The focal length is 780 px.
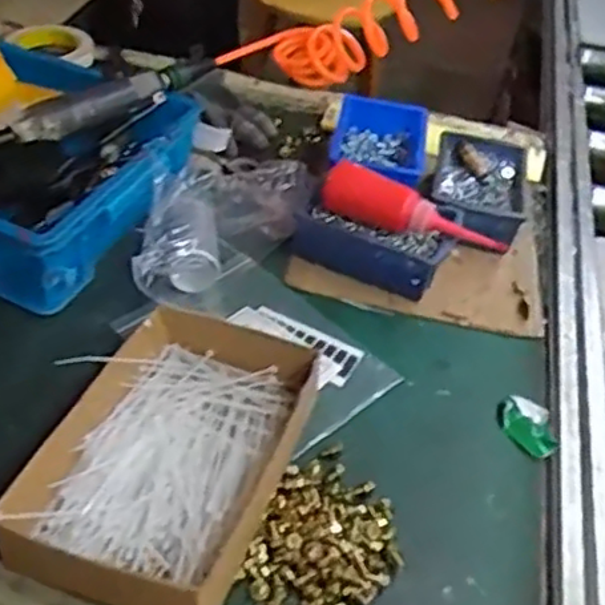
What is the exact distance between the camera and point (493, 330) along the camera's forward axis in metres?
0.708

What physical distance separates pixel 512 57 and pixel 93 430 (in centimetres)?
184.6

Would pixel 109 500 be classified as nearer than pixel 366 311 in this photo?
Yes

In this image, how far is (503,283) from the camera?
751 mm

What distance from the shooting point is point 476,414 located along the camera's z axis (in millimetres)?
627

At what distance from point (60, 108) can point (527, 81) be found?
1.645 metres

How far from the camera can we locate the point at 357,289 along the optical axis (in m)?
0.721

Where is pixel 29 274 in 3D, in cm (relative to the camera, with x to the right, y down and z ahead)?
(-22.6, -2.3, 63.5)

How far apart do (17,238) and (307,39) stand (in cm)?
40.5

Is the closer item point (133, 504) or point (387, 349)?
point (133, 504)

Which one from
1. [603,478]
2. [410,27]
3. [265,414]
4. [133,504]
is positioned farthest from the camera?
[410,27]

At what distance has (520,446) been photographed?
610 mm

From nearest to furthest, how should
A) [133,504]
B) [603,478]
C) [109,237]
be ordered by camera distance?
[133,504] < [603,478] < [109,237]

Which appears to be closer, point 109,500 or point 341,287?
point 109,500

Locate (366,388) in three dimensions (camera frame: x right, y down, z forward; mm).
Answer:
(52, 70, 639)

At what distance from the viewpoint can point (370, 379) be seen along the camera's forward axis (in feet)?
2.122

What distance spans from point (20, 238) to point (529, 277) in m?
0.465

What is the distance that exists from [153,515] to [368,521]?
14.5 centimetres

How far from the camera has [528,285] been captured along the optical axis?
744mm

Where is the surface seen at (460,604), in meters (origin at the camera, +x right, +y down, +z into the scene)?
(0.100, 0.191, 0.505)

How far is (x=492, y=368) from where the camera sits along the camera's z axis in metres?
0.656

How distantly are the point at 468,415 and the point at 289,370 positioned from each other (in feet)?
0.498

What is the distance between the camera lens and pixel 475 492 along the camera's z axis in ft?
1.881
